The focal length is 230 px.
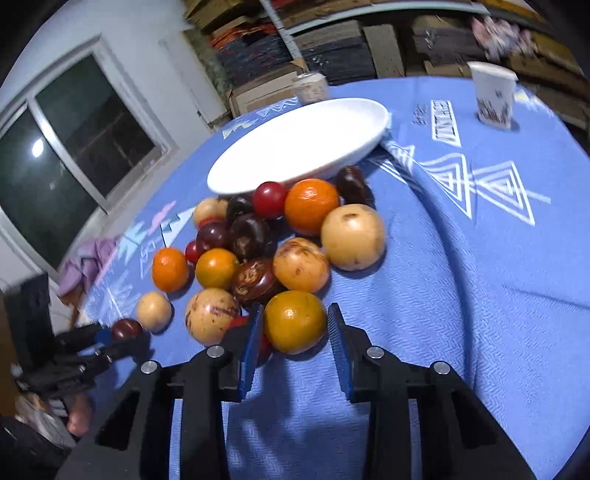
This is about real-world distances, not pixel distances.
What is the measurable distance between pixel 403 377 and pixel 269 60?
168.0 cm

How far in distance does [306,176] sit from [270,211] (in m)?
0.046

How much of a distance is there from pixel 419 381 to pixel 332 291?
91 mm

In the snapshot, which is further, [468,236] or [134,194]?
[134,194]

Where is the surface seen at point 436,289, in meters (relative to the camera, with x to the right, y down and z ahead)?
(0.085, 0.023, 0.118)

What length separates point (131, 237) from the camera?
1.304ft

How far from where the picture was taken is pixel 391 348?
109 mm

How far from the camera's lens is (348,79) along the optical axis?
1.023 meters

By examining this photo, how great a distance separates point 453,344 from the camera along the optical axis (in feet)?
0.306

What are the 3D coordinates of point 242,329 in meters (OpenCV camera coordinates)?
(-0.024, 0.034, 0.095)

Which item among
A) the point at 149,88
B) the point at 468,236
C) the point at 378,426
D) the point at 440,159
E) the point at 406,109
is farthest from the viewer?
the point at 149,88

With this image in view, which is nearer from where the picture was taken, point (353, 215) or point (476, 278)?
point (476, 278)

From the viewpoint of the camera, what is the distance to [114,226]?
101.0 cm

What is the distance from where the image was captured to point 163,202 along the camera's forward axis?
1.407ft

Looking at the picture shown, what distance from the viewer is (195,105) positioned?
3.977 ft

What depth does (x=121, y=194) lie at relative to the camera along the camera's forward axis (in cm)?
103.2

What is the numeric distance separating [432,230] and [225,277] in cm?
16.0

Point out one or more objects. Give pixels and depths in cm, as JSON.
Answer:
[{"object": "yellow-orange fruit", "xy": [295, 321], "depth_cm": 11.3}]
